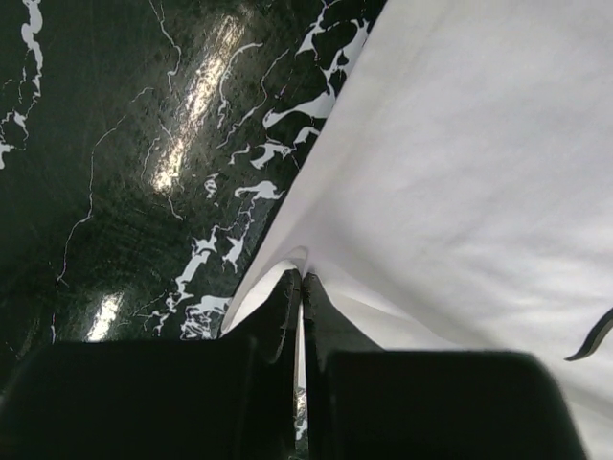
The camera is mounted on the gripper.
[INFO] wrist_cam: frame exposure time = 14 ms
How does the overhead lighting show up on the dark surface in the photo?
It shows up as bright, glossy reflections.
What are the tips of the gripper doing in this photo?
They are pinching the edge of a white piece of fabric.
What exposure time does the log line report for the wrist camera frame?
The log line reports an exposure time of 14 ms.
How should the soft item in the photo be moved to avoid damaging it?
Lift it gently, without yanking.
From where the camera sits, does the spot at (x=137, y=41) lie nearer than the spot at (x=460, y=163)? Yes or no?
Yes
